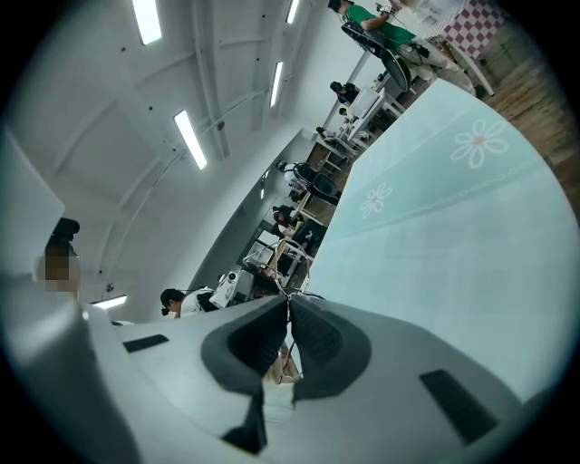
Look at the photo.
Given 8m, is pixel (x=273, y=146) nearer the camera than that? Yes
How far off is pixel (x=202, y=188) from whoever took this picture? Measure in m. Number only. 3.11
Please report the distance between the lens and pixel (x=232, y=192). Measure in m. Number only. 3.34
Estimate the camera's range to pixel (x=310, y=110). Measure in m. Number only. 3.55
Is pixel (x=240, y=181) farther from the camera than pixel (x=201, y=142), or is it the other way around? pixel (x=240, y=181)
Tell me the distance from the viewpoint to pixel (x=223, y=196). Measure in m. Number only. 3.26
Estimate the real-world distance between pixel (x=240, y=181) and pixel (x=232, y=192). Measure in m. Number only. 0.38
